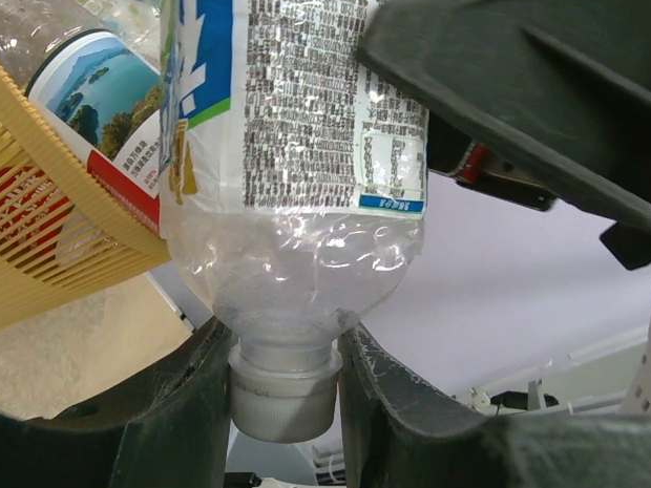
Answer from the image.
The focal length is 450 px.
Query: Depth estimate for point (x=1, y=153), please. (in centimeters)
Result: 21.8 cm
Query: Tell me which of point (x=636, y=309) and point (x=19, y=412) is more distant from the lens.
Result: point (x=636, y=309)
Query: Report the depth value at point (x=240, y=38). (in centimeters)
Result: 8.6 cm
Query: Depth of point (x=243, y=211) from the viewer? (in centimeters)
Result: 9.0 cm
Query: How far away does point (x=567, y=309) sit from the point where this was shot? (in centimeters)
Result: 66.6 cm
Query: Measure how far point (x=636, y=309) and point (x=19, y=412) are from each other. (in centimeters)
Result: 77.9 cm
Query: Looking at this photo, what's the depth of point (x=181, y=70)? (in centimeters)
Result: 9.4 cm
